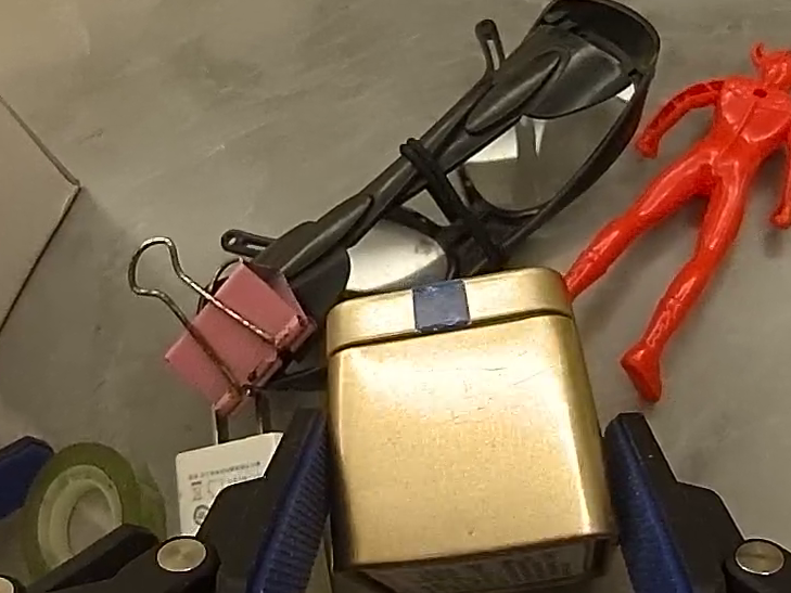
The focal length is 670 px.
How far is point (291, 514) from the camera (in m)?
0.089
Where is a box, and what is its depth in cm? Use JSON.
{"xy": [462, 417], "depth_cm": 10.8}
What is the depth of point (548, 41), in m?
0.178
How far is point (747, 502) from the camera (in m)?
0.133
